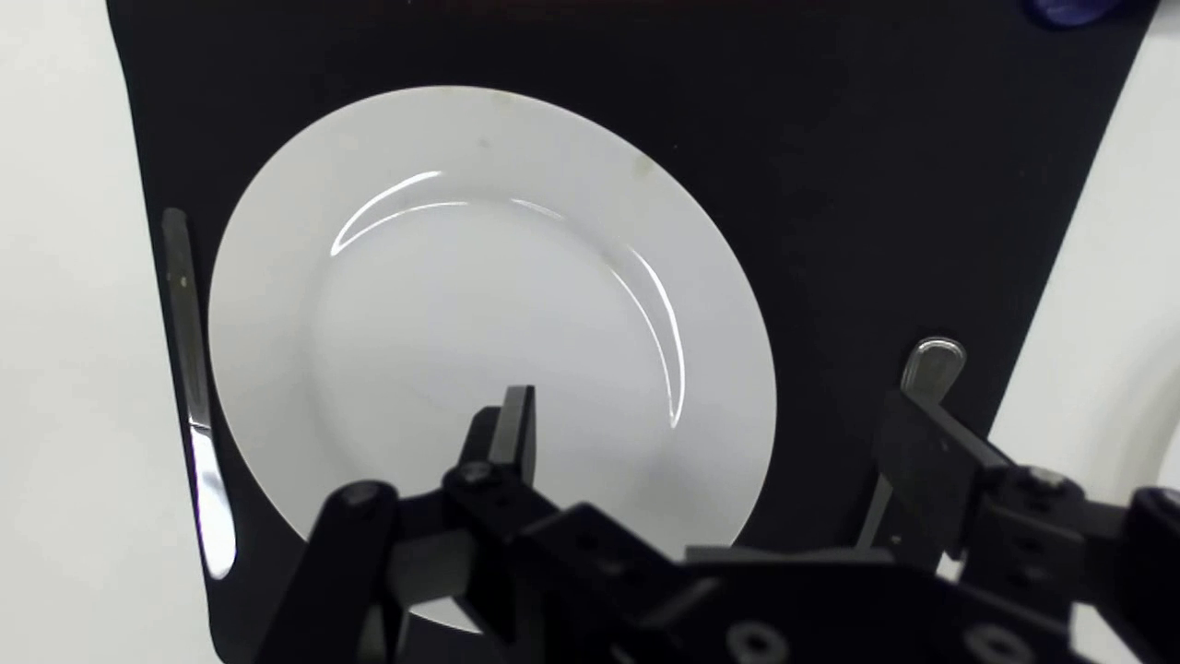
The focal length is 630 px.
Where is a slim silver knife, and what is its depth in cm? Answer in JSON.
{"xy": [195, 397], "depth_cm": 32.6}
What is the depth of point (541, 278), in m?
0.255
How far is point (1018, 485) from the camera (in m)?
0.111
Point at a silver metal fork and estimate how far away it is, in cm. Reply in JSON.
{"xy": [934, 369], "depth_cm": 23.9}
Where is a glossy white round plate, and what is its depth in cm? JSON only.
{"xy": [442, 324], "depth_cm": 27.2}
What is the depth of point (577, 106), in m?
0.235
